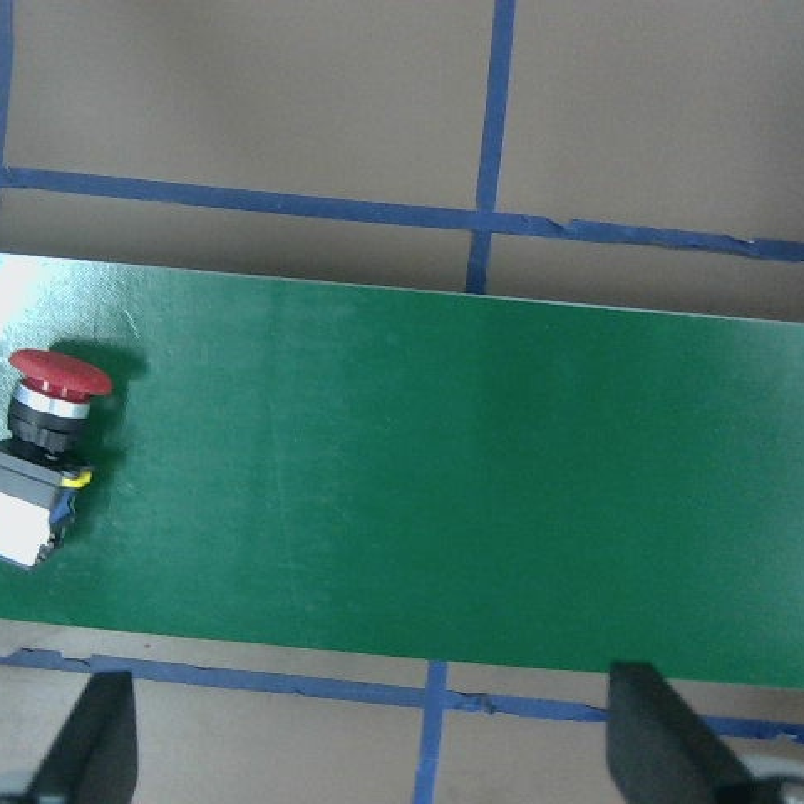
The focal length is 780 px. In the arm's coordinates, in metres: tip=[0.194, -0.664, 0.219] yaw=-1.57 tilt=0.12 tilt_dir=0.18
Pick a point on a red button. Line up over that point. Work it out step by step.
Red button: pixel (57, 376)
Spot straight below the gripper: (347, 544)
Error right in the picture ~ -0.110 m
Error up in the picture ~ 0.071 m
Picture right, in the arm's axes = (cos(yaw), sin(yaw)) = (cos(-1.57), sin(-1.57)) = (0.001, -1.000)
Picture up, in the arm's axes = (-sin(yaw), cos(yaw)) = (1.000, 0.001)
Move = error right * picture right + error up * picture up = -0.110 * (0.001, -1.000) + 0.071 * (1.000, 0.001) = (0.071, 0.110) m
Goal = tip + move = (0.194, -0.664) + (0.071, 0.110) = (0.265, -0.554) m
Distance to move = sqrt(0.071**2 + 0.110**2) = 0.131 m
Lined up before moving (within 0.02 m)? 0.131 >= 0.02, so no
